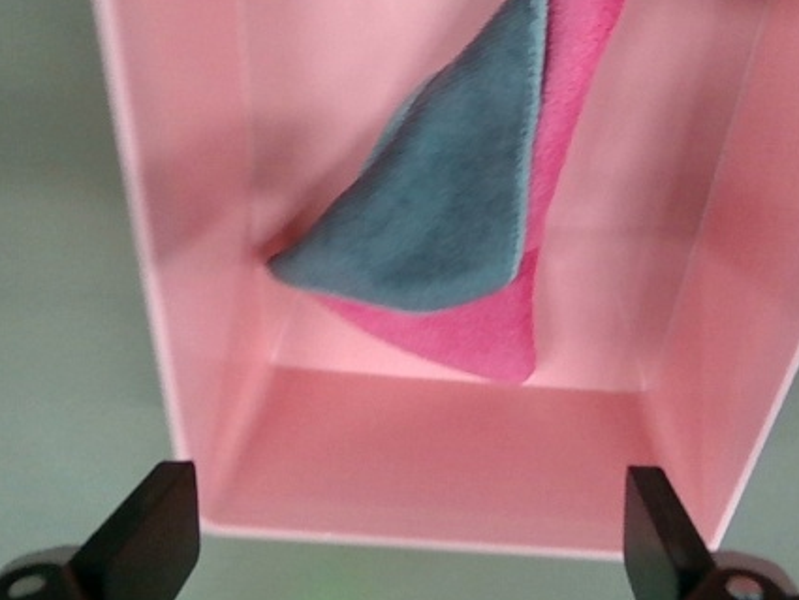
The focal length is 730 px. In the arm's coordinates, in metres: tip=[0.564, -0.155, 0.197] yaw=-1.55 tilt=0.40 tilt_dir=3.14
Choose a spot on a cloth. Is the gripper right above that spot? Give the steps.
Cloth: at (463, 205)
Spot straight below the gripper: (440, 161)
Gap right in the picture ≈ 0.010 m
Gap up in the picture ≈ -0.020 m
Picture right, in the arm's axes = (cos(yaw), sin(yaw)) = (cos(-1.55), sin(-1.55)) = (0.021, -1.000)
Picture up, in the arm's axes = (-sin(yaw), cos(yaw)) = (1.000, 0.021)
Move = gap right × picture right + gap up × picture up = 0.010 × (0.021, -1.000) + (-0.020) × (1.000, 0.021) = (-0.020, -0.010) m
New position = tip + move = (0.564, -0.155) + (-0.020, -0.010) = (0.544, -0.165) m
Distance to move = √((-0.020)² + (-0.010)²) = 0.022 m
Lined up (within 0.02 m)? 0.022 ≥ 0.02, so no
